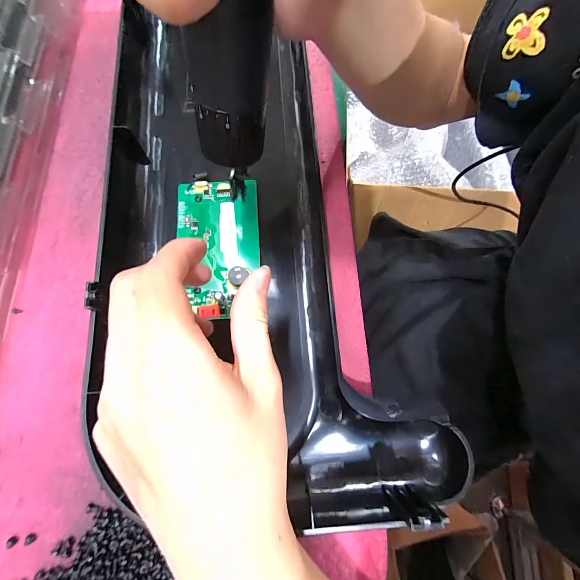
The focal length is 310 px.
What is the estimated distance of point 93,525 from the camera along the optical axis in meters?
0.180

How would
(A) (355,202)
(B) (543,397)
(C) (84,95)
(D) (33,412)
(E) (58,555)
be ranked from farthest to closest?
1. (A) (355,202)
2. (C) (84,95)
3. (B) (543,397)
4. (D) (33,412)
5. (E) (58,555)

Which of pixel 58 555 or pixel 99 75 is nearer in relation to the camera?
pixel 58 555

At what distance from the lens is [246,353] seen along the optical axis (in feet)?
0.458

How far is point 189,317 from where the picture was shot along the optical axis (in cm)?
11.6

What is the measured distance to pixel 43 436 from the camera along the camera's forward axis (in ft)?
0.634

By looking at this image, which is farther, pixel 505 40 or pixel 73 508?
pixel 505 40

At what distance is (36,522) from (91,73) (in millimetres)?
344

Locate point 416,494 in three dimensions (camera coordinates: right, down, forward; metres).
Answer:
(0.072, 0.117, 0.175)

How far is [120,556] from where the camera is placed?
0.562 feet

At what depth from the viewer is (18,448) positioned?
0.192m

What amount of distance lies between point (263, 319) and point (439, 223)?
1.755 feet

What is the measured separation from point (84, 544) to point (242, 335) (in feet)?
0.531

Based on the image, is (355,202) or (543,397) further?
(355,202)

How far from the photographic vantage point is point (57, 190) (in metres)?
0.243

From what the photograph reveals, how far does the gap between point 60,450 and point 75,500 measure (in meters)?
0.030

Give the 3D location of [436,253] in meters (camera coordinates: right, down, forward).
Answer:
(0.187, -0.047, 0.391)

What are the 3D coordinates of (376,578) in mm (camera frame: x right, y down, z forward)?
(52, 174, 185)

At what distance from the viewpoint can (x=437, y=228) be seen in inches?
22.89

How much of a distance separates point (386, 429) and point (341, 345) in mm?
59

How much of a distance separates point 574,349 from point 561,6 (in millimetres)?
225

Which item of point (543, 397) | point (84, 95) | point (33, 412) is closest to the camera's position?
point (33, 412)

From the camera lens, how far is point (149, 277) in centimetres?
11.9
